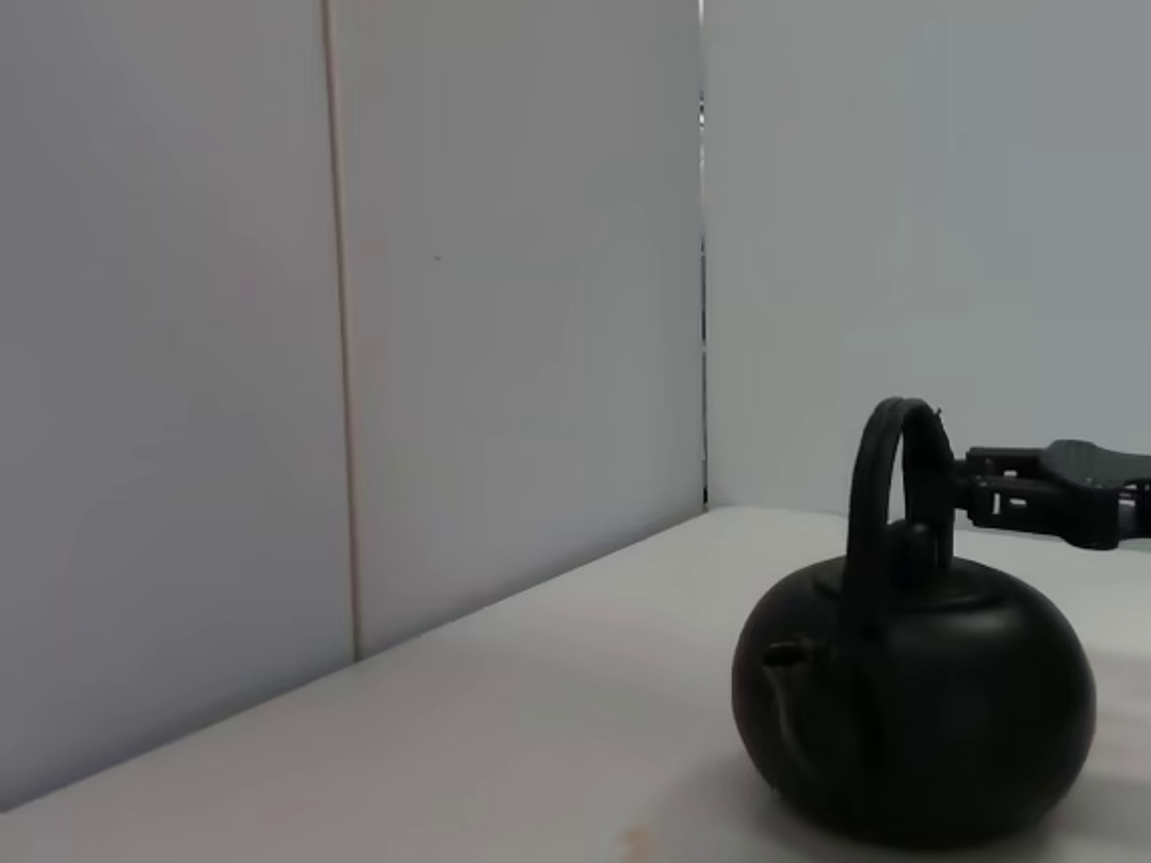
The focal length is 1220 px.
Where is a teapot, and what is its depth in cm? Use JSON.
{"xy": [918, 704], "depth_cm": 41.3}
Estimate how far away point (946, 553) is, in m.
0.47
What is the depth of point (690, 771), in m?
0.51
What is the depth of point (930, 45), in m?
0.84
